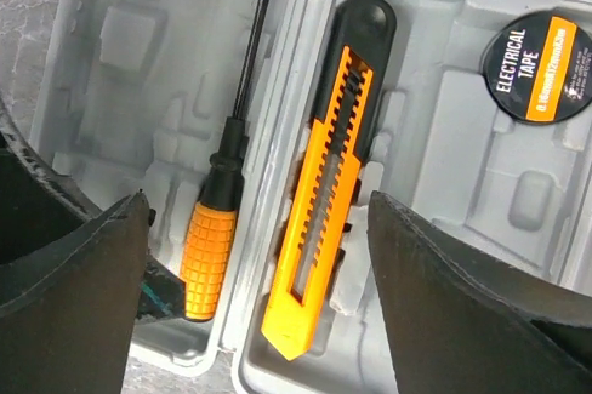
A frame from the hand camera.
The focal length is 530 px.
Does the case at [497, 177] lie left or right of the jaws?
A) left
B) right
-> B
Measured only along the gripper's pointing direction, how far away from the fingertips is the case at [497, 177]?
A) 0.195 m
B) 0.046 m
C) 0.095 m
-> B
